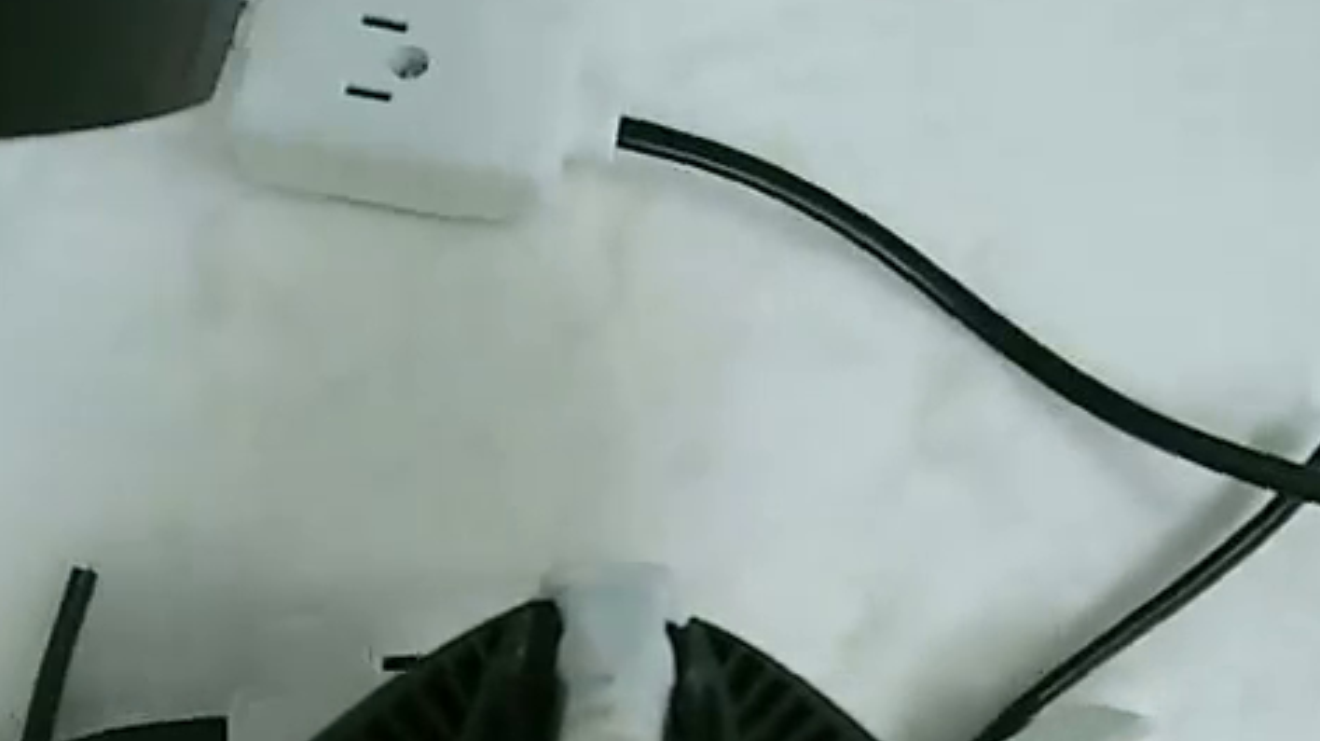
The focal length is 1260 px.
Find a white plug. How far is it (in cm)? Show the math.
Location: (608, 678)
Endpoints: (559, 702), (668, 701)
Size in the image = √((668 − 559)² + (702 − 701)²) = 109 px
Real size ≈ 1.1 cm
Depth = focal length × real size ÷ size in the image = 1260 × 1.1 ÷ 109 = 12.7 cm
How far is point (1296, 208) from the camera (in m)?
0.213
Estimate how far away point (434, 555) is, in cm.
18.5
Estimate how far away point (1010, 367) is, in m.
0.201
